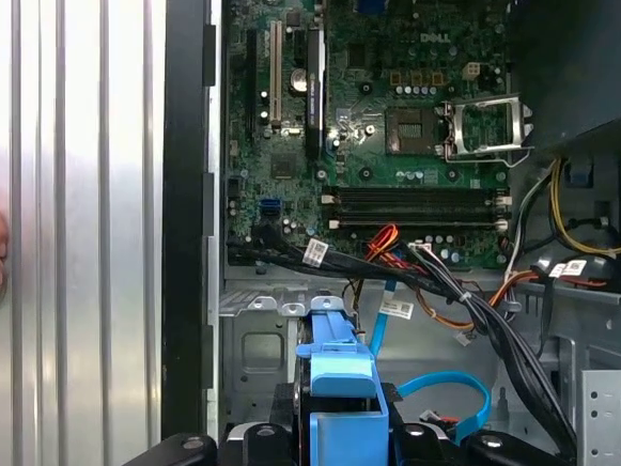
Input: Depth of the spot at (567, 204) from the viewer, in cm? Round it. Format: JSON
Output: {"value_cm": 38}
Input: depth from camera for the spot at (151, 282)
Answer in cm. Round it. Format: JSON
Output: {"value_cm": 38}
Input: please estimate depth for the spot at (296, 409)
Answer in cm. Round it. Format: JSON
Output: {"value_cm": 13}
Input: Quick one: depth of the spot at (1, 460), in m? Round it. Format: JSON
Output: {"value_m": 0.37}
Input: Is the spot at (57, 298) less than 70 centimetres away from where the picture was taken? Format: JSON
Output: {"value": true}
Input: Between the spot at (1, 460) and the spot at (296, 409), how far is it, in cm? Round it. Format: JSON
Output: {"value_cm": 39}
